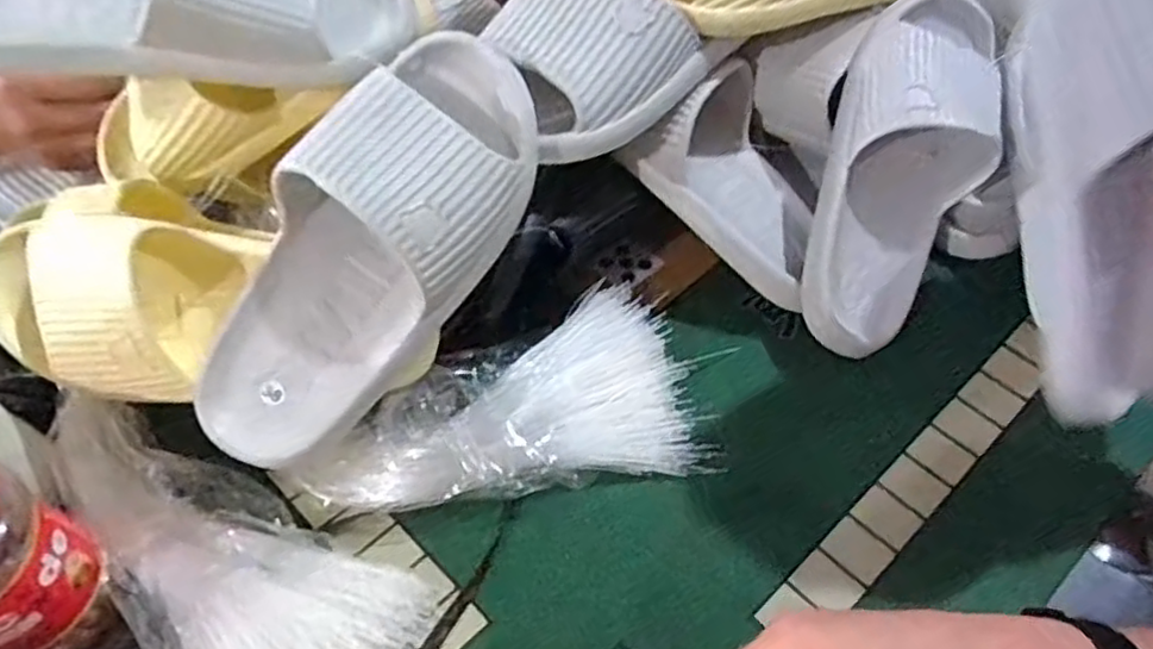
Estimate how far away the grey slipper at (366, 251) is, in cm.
42.7
